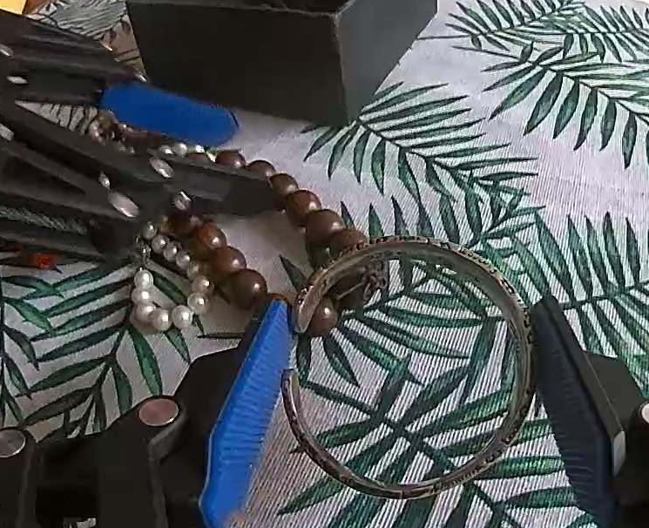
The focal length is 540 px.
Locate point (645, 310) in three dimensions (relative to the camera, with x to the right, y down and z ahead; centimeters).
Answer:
(10.3, 1.9, 15.3)

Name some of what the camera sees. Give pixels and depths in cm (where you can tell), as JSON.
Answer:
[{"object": "black open box", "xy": [256, 59], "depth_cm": 22.7}, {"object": "brown wooden bead bracelet", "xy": [317, 220]}, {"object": "silver bangle", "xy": [465, 477]}]

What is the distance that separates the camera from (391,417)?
5.87 inches

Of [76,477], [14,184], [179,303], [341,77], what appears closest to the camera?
[76,477]

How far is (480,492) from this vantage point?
13.0 cm

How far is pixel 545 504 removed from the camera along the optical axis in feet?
0.406

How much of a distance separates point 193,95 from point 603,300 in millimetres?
218

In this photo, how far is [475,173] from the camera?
0.205 m

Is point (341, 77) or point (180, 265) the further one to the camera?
point (341, 77)

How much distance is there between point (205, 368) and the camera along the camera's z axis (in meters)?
0.100

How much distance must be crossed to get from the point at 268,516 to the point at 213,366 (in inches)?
2.40

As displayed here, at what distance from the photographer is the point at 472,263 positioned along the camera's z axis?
0.121 meters

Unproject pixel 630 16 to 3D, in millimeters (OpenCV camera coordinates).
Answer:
(194, -155, 276)

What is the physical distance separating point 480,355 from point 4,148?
0.147 m

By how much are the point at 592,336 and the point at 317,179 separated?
0.122 metres

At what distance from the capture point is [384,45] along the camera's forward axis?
0.240 m

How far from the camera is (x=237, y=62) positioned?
23.4cm

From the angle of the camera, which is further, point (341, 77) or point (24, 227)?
point (341, 77)
